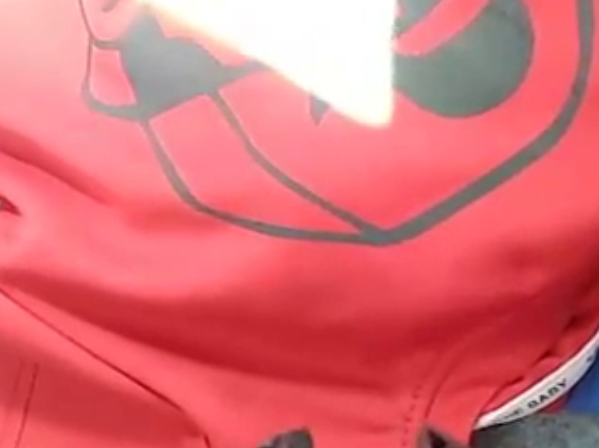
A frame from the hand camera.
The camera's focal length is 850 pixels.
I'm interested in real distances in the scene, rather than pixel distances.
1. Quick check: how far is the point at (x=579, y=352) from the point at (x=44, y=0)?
Approx. 168 mm
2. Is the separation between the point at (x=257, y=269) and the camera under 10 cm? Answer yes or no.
No
